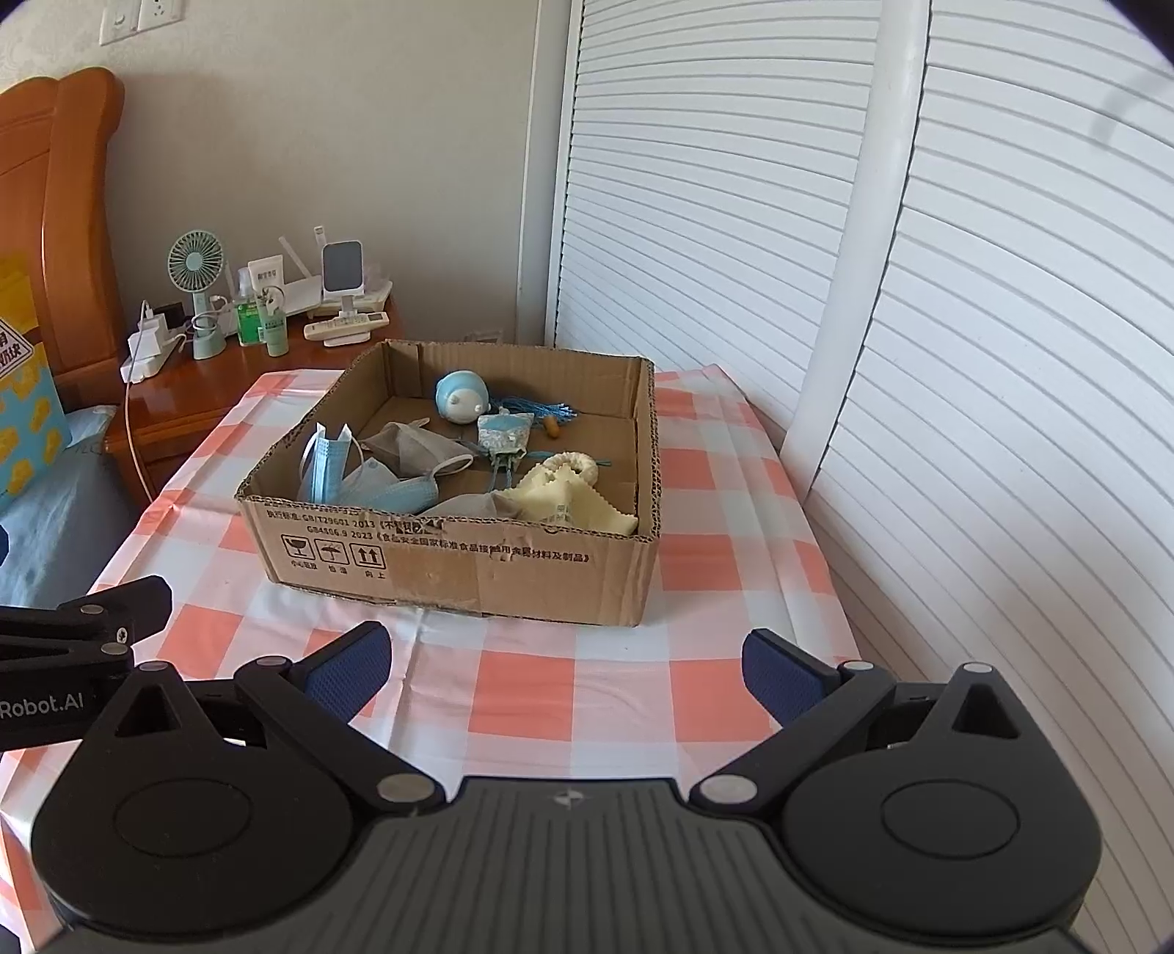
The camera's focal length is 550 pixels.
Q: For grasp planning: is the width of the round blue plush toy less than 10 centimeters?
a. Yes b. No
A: a
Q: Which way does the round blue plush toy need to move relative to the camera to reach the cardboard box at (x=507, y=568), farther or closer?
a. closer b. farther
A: a
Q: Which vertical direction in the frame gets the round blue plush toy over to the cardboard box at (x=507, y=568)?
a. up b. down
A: b
